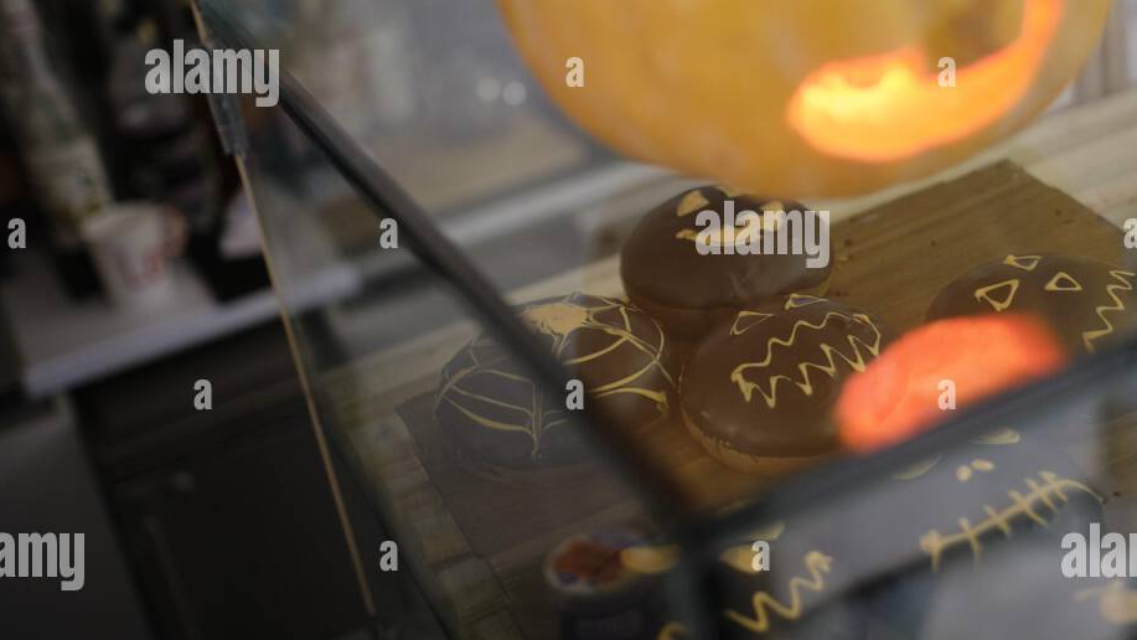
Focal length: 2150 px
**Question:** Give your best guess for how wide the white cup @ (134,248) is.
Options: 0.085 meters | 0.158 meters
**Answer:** 0.085 meters

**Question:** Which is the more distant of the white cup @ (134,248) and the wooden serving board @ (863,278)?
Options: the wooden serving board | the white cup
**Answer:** the white cup

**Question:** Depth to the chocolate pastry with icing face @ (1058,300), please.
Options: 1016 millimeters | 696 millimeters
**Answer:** 1016 millimeters

